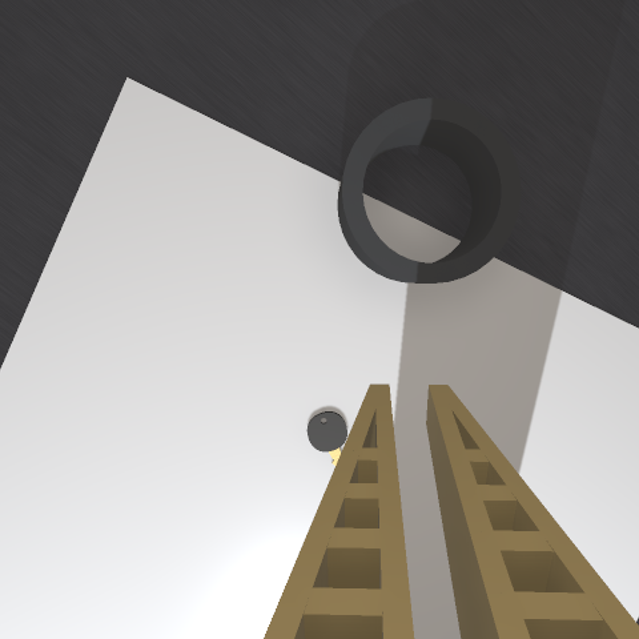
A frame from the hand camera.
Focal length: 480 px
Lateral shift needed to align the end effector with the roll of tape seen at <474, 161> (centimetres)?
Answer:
right by 5.2 centimetres
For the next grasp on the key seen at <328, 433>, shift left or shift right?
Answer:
left
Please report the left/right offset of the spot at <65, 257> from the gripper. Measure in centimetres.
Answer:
left by 19.2 centimetres
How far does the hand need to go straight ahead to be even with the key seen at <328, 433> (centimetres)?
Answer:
15.6 centimetres
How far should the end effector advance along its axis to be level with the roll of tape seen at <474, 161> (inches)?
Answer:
7.8 inches
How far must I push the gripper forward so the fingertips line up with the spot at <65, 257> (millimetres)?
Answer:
177 millimetres
